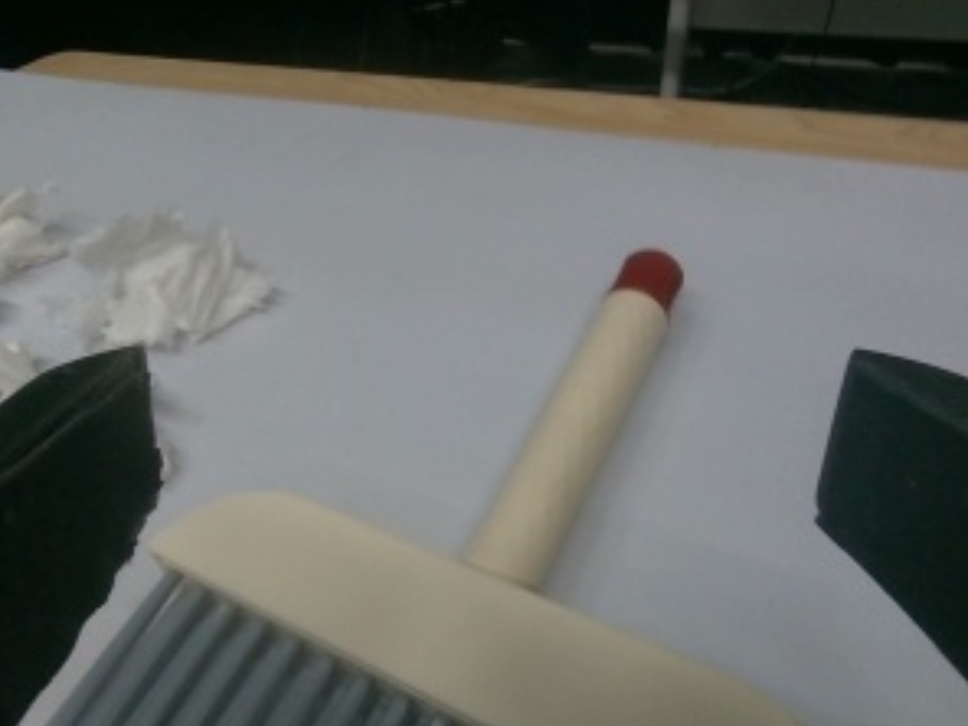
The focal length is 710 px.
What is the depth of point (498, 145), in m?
0.38
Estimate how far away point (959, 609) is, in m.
0.07
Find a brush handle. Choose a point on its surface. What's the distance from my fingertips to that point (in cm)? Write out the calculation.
Where the fingertips would meet: at (470, 381), depth ≈ 11.2 cm
Brush handle: at (515, 547), depth ≈ 18.5 cm
Ahead = object depth - fingertip depth = 18.5 - 11.2 = 7.3 cm
Right of the fingertips ≈ 1.7 cm
Down from the fingertips ≈ 4.8 cm
Total distance = √(ahead² + right² + down²) = √(7.3² + 1.7² + 4.8²) = 8.9 cm
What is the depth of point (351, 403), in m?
0.24
